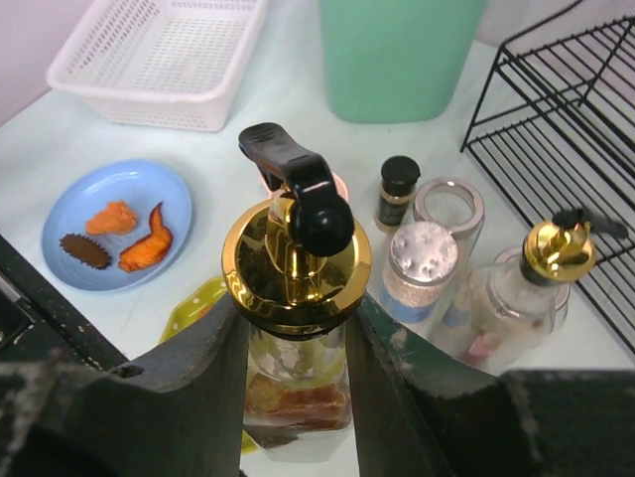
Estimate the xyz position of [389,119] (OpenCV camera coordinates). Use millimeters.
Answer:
(102, -170, 616)

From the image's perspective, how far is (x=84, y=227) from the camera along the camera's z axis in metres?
0.56

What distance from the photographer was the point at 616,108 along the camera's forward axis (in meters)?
0.59

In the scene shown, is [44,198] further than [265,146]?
Yes

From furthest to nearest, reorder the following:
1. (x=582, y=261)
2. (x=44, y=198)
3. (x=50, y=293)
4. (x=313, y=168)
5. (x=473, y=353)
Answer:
1. (x=44, y=198)
2. (x=50, y=293)
3. (x=473, y=353)
4. (x=582, y=261)
5. (x=313, y=168)

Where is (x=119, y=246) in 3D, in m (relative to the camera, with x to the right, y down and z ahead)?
(-0.256, 0.011, 0.539)

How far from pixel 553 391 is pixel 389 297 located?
38.8 cm

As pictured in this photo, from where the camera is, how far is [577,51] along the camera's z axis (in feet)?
2.10

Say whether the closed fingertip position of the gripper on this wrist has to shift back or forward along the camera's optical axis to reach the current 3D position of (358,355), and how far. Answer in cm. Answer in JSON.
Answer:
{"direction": "back", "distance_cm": 3.9}

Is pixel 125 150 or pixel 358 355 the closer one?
pixel 358 355

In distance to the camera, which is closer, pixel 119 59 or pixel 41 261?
pixel 41 261

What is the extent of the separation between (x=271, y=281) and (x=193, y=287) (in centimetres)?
44.1

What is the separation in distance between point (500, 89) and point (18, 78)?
79.7cm

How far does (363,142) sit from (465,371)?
0.56 meters

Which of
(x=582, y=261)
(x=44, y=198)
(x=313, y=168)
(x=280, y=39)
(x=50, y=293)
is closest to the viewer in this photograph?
(x=313, y=168)

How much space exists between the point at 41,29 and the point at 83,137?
9.41 inches

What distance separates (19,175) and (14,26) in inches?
10.34

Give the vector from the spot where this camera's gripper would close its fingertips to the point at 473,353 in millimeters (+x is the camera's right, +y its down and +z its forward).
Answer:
(130, 73, 192)

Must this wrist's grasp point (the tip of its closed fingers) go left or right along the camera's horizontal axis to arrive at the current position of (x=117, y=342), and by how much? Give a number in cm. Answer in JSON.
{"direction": "left", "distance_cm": 22.7}

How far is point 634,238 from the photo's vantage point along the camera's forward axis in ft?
1.70

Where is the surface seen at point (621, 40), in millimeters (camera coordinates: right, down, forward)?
(371, -242, 533)

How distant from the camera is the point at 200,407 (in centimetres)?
6.7

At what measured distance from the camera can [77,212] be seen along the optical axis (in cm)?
56.4

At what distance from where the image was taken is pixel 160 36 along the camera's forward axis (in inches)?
29.44

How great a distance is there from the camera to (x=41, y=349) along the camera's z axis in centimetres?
47.9

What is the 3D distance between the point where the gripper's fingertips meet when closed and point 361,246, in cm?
5.0

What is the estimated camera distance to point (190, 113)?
0.58 metres
